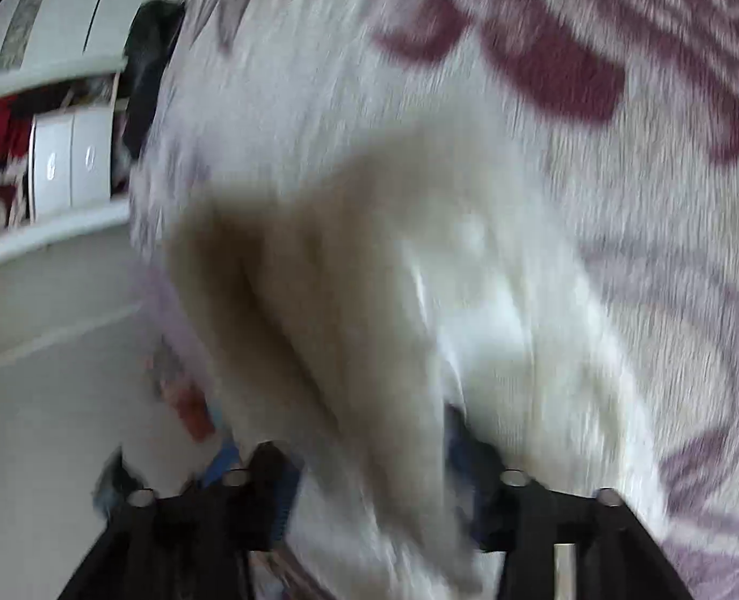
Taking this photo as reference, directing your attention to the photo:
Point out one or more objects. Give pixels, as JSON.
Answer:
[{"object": "cream garment", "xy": [430, 286]}, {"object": "blanket", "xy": [645, 153]}]

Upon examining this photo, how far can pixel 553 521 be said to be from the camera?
0.180 feet

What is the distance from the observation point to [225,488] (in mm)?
71

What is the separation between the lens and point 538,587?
0.121ft

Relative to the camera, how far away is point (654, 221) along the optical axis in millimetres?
76

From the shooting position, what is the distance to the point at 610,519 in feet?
0.165
